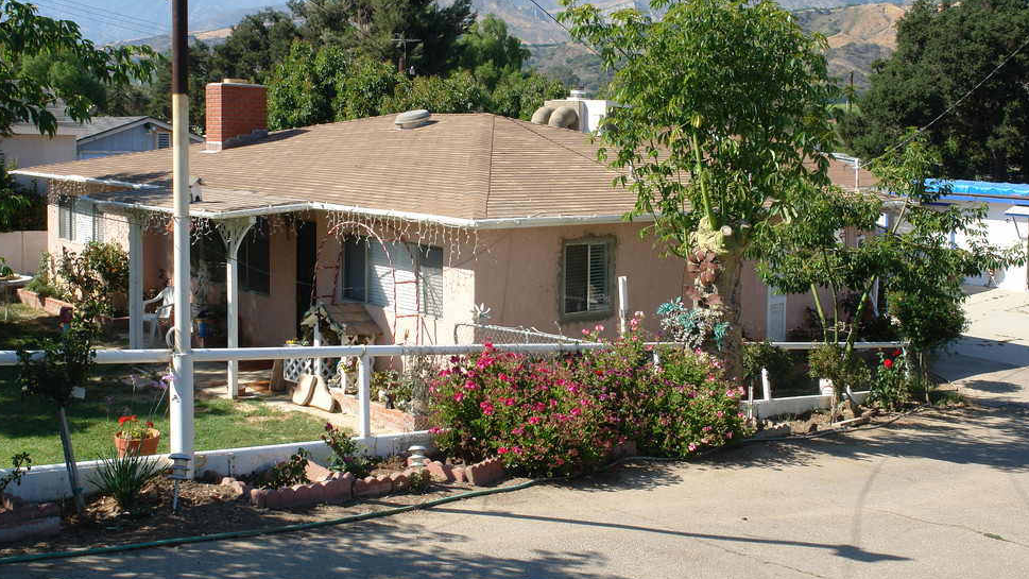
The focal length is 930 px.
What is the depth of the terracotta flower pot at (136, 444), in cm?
780.1
